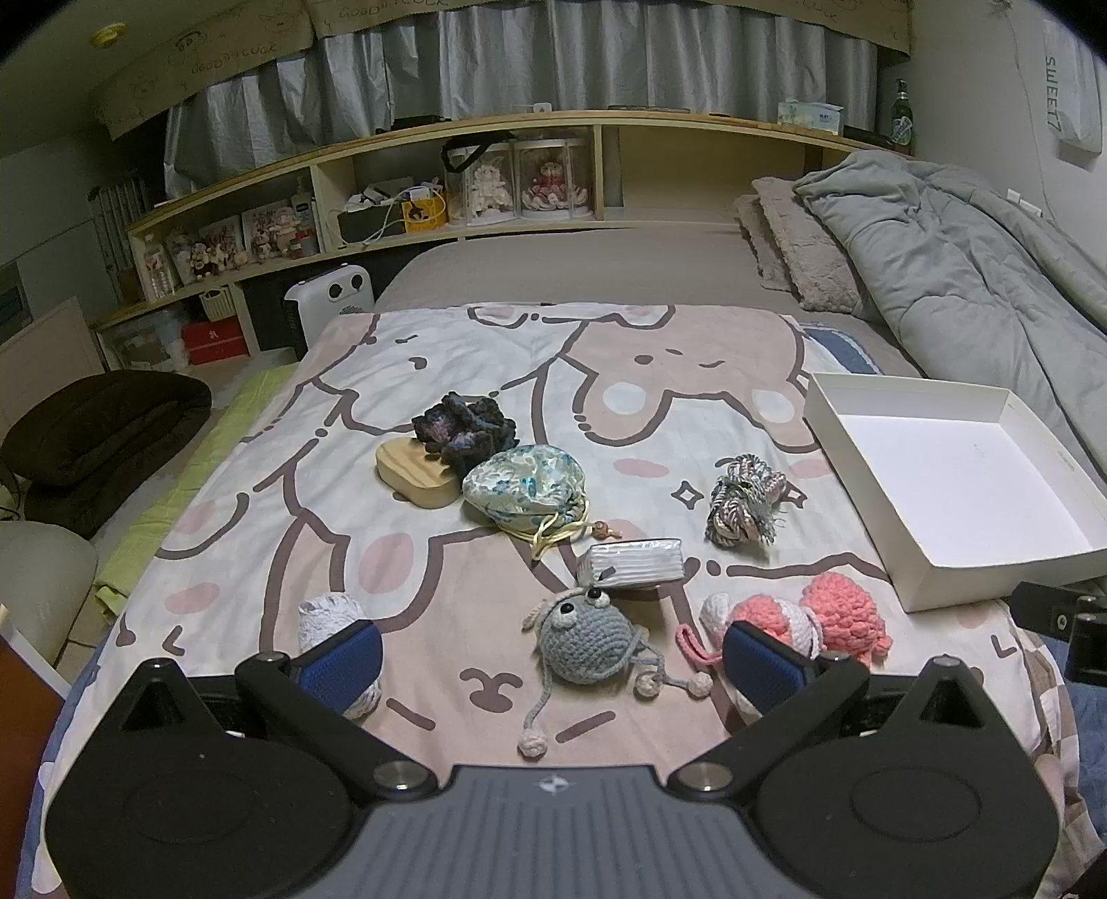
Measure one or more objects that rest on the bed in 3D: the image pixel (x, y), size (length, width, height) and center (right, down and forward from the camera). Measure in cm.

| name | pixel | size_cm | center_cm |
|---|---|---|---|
| gray crocheted toy | [582, 639] | [11.1, 6.8, 4.7] | [2.8, 11.5, 26.4] |

